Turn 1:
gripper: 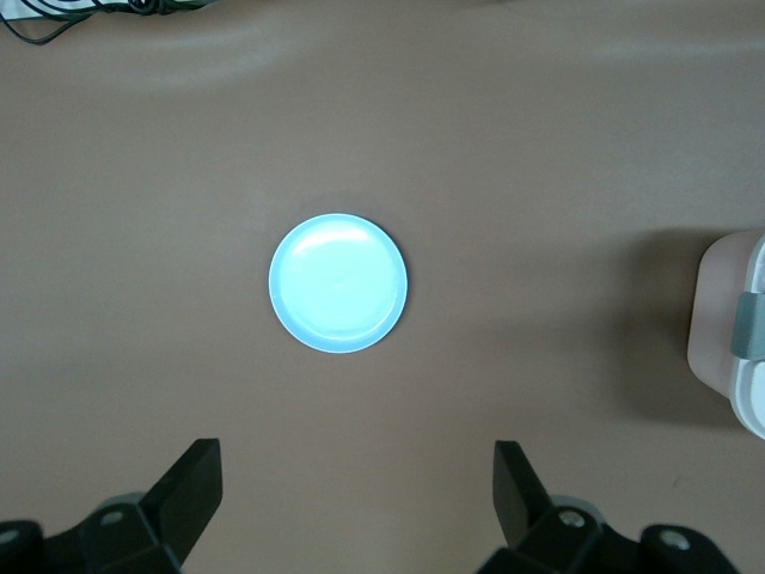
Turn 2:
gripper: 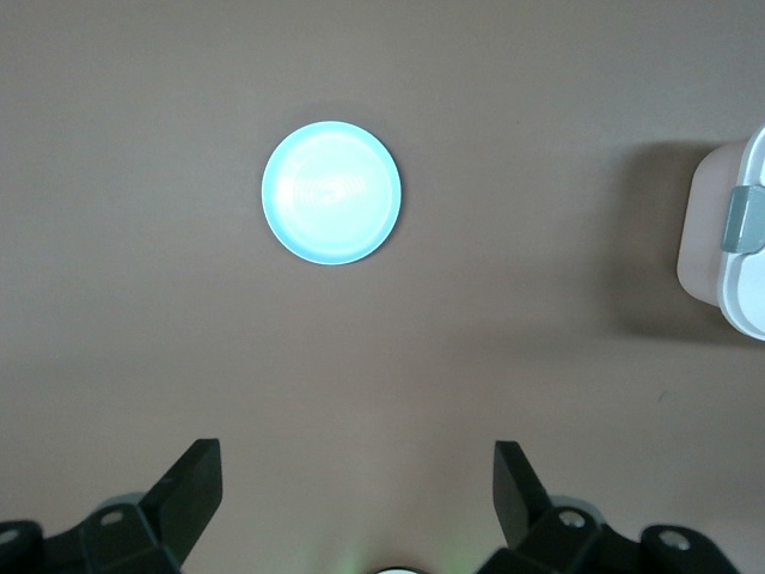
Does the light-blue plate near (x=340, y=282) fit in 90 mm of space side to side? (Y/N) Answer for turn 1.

N

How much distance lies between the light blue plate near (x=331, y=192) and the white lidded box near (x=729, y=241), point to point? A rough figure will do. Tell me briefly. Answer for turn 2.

I get 452 mm.

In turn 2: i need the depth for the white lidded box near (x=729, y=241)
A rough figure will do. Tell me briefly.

I'd say 455 mm.

